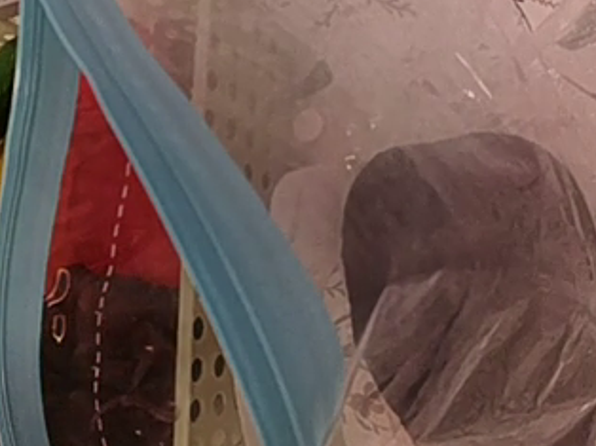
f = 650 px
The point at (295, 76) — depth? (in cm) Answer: about 28.8 centimetres
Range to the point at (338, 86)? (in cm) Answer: about 28.2 centimetres
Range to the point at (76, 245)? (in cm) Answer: about 24.4 centimetres
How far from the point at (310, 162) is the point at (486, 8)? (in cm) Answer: about 10.1 centimetres
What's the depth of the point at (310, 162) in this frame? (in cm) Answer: about 27.6 centimetres
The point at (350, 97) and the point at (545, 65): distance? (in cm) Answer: about 8.6 centimetres
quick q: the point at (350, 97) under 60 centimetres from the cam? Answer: yes
